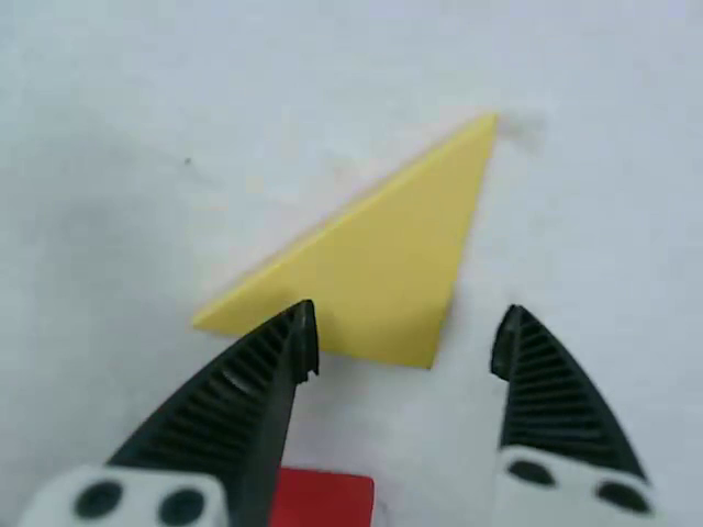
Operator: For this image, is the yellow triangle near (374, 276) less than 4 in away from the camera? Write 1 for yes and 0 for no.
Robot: 0
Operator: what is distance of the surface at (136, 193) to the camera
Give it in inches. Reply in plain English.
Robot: The surface at (136, 193) has a depth from the camera of 5.3 in.
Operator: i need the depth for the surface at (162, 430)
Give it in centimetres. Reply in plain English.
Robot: Looking through the camera, the surface at (162, 430) is about 8.7 cm away.
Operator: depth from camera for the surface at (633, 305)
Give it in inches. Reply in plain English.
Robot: The camera sees the surface at (633, 305) at a depth of 5.2 in.
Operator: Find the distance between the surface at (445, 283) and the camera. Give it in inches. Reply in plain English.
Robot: The estimated depth of the surface at (445, 283) from the camera is 5.3 in.
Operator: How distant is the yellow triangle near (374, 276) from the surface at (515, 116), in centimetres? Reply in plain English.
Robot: A string stretched from the surface at (515, 116) to the yellow triangle near (374, 276) would measure 5.4 cm.
